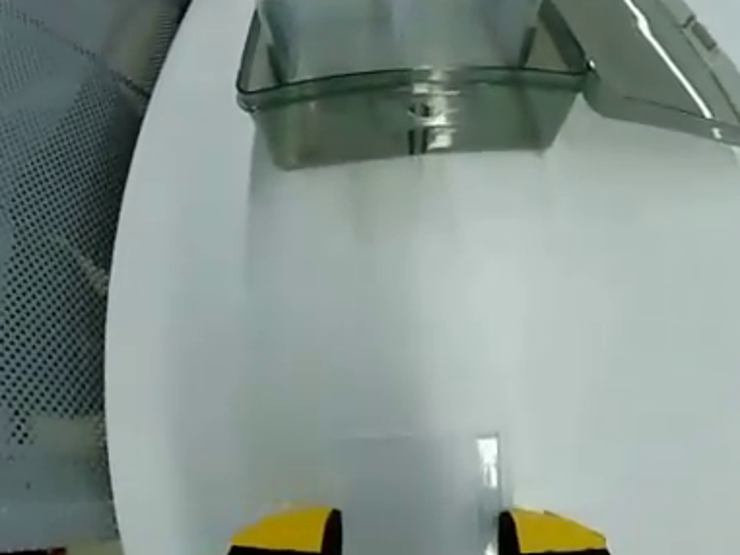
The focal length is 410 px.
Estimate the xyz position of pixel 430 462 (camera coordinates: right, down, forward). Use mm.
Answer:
(18, 57, 116)

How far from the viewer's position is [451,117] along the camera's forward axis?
0.130m

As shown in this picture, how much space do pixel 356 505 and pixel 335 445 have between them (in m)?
0.021

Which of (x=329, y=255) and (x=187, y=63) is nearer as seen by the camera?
(x=329, y=255)

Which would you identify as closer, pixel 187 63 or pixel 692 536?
pixel 692 536

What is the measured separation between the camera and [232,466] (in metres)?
0.122

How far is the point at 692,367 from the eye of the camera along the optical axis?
0.116m

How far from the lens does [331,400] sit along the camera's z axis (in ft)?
0.415

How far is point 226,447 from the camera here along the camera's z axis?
12.4 cm

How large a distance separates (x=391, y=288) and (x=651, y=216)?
11.1 cm

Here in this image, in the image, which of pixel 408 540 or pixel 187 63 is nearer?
pixel 408 540

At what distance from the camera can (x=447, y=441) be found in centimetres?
11.8

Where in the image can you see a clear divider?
(414, 503)

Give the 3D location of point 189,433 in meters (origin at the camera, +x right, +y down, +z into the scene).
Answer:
(-0.065, 0.052, 0.127)

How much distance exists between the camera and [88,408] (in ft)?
0.467

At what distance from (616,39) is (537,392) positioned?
0.166 meters

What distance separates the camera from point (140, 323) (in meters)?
0.143
